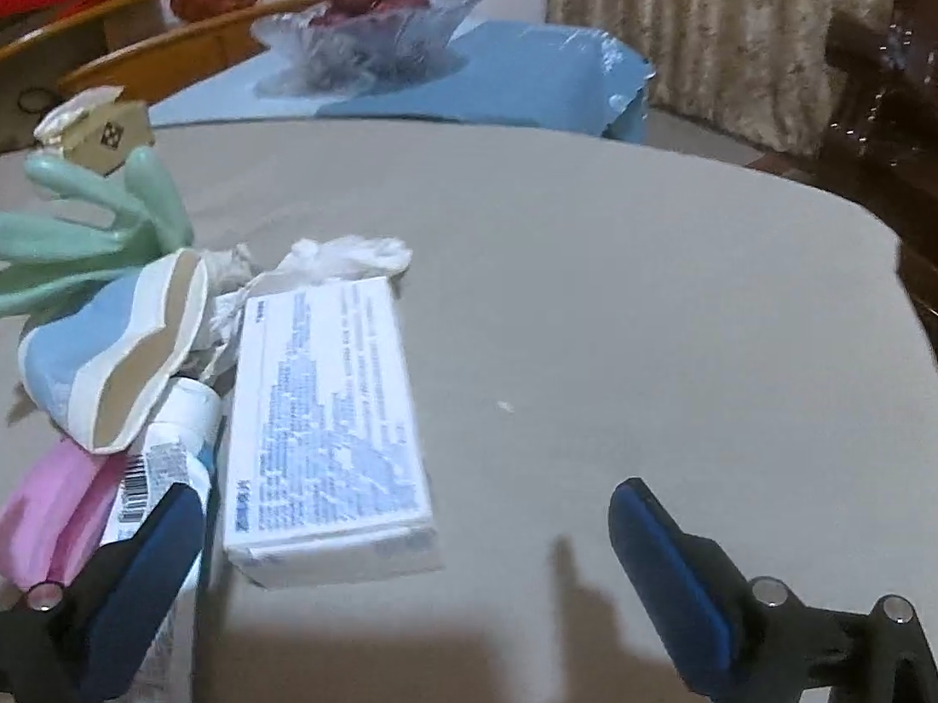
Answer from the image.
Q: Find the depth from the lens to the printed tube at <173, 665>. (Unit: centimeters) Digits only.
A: 11.6
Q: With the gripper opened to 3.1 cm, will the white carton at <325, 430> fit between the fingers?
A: no
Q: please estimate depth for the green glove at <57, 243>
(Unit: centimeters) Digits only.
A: 16.7
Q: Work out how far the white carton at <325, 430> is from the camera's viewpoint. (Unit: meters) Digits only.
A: 0.145
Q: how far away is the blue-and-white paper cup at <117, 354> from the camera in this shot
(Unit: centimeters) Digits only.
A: 16.0
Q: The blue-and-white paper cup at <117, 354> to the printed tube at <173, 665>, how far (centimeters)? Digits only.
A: 10.3
